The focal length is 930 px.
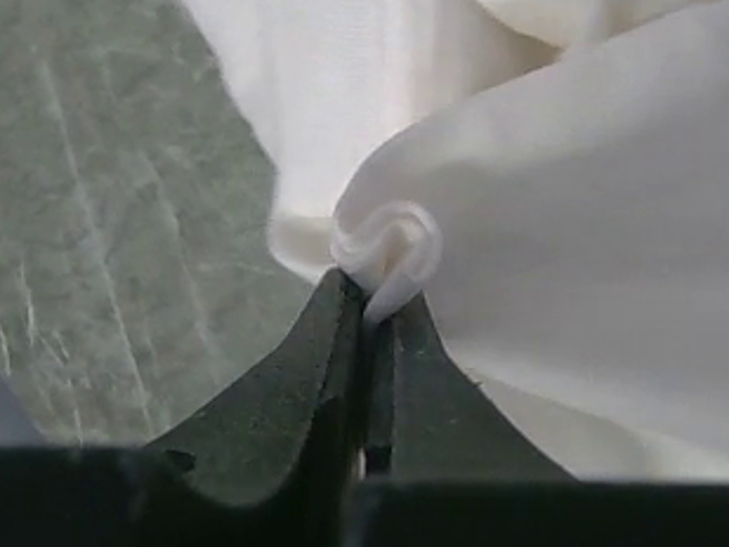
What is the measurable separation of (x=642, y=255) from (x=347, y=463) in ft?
0.34

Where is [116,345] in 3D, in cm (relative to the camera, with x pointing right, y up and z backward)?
(-8.7, -2.5, -33.3)

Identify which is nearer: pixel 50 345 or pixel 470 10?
pixel 470 10

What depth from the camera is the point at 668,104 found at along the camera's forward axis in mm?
157

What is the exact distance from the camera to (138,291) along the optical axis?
1.012 feet

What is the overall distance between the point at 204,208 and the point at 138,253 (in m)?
0.04

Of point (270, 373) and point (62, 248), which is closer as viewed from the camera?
point (270, 373)

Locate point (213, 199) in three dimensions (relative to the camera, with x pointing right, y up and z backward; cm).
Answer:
(-4.3, 2.2, -26.6)

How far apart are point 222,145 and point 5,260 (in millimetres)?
129

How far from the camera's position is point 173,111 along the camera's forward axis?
254mm

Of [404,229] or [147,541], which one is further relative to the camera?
[404,229]

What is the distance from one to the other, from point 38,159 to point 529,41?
0.18 metres

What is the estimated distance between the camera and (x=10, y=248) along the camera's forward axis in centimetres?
33.3

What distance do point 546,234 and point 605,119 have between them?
0.075 feet

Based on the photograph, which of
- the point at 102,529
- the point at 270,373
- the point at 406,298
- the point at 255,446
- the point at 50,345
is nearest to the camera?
the point at 102,529

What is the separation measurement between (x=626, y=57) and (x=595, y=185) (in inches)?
0.91

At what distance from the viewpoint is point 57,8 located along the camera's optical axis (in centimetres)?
25.4

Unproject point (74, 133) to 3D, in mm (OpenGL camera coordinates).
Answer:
(-87, 43, -280)

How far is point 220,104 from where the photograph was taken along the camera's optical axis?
0.24 metres

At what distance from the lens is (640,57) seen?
0.15 meters

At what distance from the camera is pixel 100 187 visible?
288 mm

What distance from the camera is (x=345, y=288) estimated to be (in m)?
0.14

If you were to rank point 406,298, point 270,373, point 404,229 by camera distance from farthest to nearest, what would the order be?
point 404,229
point 406,298
point 270,373
